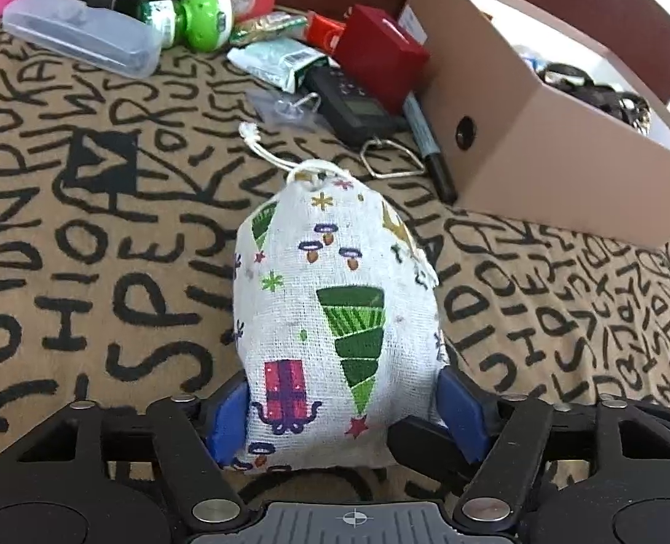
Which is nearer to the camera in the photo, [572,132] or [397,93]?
[572,132]

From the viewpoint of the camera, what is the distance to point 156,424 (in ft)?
0.289

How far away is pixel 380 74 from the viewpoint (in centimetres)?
34.8

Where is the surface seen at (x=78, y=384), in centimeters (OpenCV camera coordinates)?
(-10.1, 4.4, 15.7)

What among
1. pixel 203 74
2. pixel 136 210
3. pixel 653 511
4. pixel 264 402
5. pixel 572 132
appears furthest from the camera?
pixel 203 74

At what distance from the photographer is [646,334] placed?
31.8 cm

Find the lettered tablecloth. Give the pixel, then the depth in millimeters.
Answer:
(26, 231), 188 millimeters

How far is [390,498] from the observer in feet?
0.562

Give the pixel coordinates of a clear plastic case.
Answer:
[81,35]

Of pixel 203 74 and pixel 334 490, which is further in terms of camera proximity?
pixel 203 74

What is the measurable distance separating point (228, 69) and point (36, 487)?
0.341 m

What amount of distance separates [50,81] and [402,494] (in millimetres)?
332

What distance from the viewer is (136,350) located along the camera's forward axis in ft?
0.574

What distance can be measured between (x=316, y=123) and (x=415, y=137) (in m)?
0.084

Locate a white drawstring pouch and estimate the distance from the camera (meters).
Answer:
(339, 317), 0.120 meters

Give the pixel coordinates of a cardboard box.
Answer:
[548, 121]

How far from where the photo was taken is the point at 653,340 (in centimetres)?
31.5

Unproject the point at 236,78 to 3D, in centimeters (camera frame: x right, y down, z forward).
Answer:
(-7.7, -15.1, 33.0)

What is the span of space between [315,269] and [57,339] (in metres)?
0.120

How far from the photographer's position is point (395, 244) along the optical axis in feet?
0.455

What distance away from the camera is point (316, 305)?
0.395 feet
